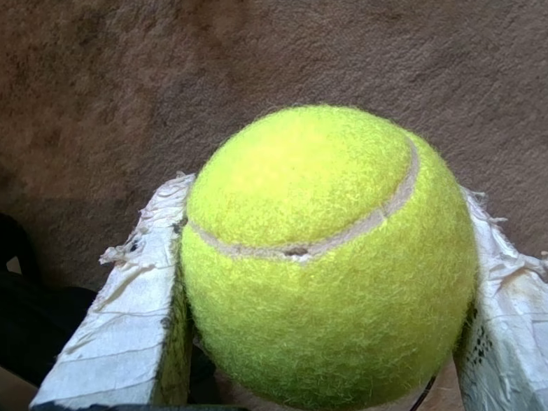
Estimate the distance between the camera and the point at x=60, y=18.
(A) 453 millimeters
(B) 1800 millimeters
(C) 228 millimeters
(D) 903 millimeters
-> A
Estimate the distance between the camera and the point at x=92, y=255.
(A) 729 millimeters
(B) 521 millimeters
(C) 1020 millimeters
-> B
Estimate the distance between the camera and the point at x=174, y=102.
(A) 470 millimeters
(B) 239 millimeters
-> A
